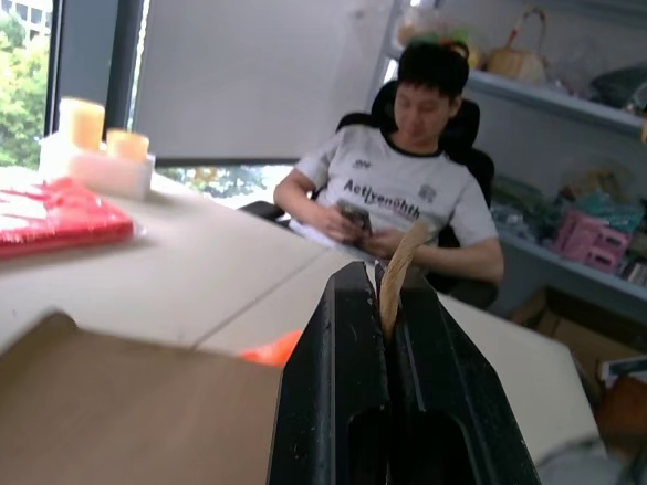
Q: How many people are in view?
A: There is one person in view.
Q: Tell me the distance from the viewpoint to the seated person at [397, 186]. Give it in inches.
A: Around 45.3 inches
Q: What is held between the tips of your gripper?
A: A twisted tan strand, like paper cord
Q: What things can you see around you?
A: I can see a man in a chair with a phone, a white table, a red plastic-wrapped package, yellow cylinders, brown cardboard, and shelves holding a basket and other items.
